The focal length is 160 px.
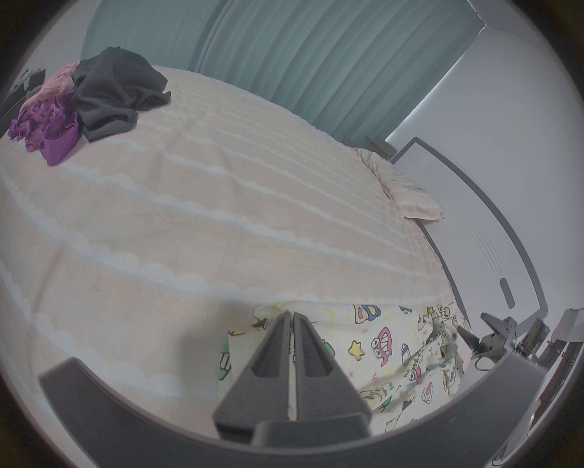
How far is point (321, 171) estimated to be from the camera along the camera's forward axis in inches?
16.00

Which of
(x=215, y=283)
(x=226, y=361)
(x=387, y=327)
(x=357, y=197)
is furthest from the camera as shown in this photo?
(x=357, y=197)

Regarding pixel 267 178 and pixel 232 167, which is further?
pixel 267 178

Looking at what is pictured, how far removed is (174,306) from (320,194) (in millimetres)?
294

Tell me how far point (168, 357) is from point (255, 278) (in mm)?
95

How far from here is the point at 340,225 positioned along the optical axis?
279 millimetres

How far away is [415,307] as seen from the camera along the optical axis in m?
0.266

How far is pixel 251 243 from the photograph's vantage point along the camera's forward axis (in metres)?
0.161

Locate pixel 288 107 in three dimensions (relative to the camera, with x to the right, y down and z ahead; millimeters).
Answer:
(-20, -1025, 1060)

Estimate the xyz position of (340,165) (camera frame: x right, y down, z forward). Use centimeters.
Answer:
(19.3, -26.3, 56.5)

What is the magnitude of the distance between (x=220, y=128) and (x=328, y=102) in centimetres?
123.5

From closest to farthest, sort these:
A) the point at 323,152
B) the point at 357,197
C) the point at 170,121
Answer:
the point at 170,121
the point at 357,197
the point at 323,152

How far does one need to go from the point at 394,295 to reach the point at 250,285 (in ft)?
0.854

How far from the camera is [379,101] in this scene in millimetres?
1027

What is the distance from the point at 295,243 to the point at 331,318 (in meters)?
0.097

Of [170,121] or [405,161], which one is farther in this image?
[405,161]

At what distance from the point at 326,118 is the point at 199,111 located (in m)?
1.237

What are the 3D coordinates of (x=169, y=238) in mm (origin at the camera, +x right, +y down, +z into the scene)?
(-107, 4, 117)

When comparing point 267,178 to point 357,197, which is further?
point 357,197

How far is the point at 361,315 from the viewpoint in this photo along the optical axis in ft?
0.503

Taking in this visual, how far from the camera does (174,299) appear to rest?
96 millimetres

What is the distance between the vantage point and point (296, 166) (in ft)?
1.106

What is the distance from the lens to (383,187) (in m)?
0.751
